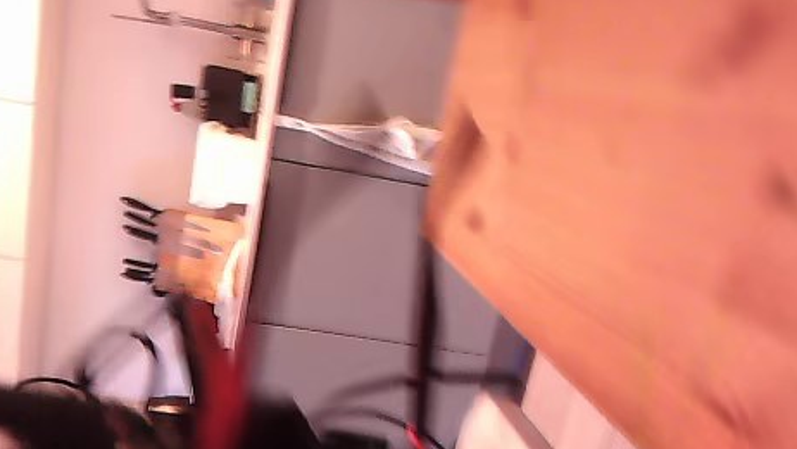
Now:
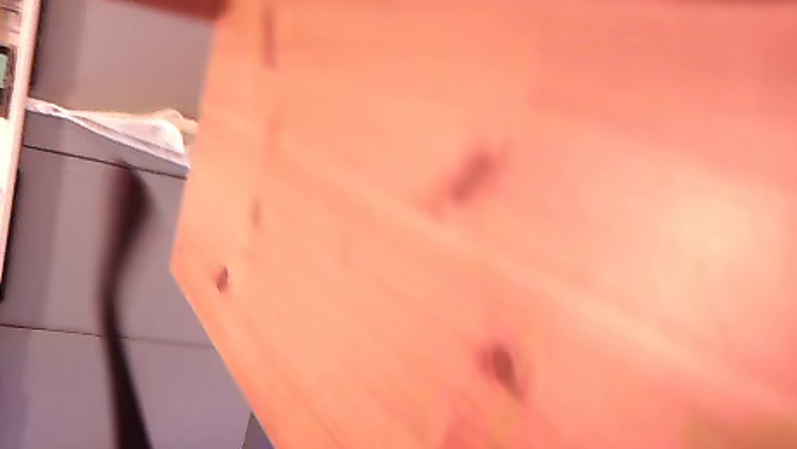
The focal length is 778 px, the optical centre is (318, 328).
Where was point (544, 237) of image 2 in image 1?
out of view
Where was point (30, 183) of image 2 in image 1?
[277, 194]
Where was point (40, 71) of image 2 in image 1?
[288, 90]
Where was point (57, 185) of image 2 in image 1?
[299, 196]
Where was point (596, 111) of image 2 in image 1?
out of view
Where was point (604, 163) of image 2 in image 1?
out of view
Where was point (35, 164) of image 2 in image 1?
[281, 176]
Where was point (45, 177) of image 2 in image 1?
[290, 188]
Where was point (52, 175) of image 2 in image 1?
[295, 186]
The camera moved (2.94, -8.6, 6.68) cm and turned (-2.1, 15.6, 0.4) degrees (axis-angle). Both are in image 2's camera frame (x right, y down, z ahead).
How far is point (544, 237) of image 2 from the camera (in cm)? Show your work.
Same point in image 1: out of view, so can't triangulate
Depth ~ 29.6 cm
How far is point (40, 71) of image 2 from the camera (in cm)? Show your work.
Same point in image 1: (288, 90)
Lens distortion: small
Without the rotation = (288, 90) rotated by (2.1, -15.6, -0.4) degrees = (64, 46)
Parallax in y = 46 - 71 = -25 px
Pixels from centre = 46 - 328 = -282 px
Depth = (focal length * move down - pixels from centre * move ahead) / parallax = (778 * (-8.6) - (-282) * 6.68) / (-25) = (-6690.8 - (-1883.76)) / (-25) = -4807.04 / (-25) = 192.3 cm
